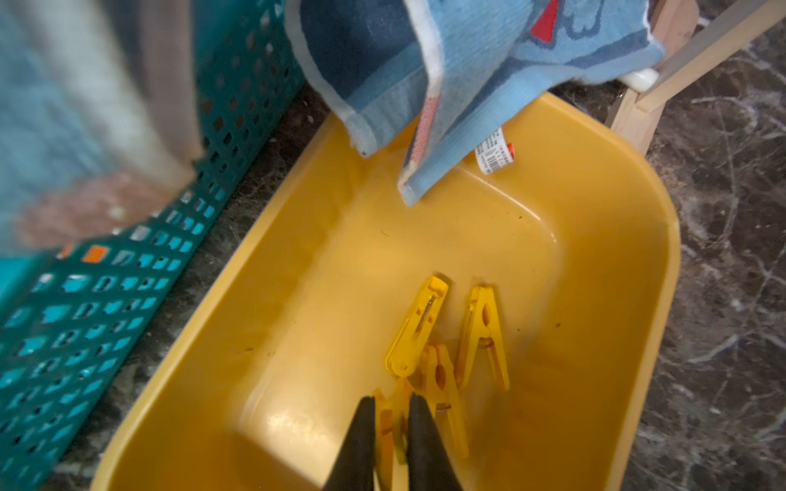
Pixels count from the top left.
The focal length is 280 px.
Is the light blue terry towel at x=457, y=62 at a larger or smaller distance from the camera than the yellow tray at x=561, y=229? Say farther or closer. closer
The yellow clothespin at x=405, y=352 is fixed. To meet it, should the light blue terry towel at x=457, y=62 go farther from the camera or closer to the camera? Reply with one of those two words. farther
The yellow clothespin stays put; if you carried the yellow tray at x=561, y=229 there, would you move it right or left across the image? left
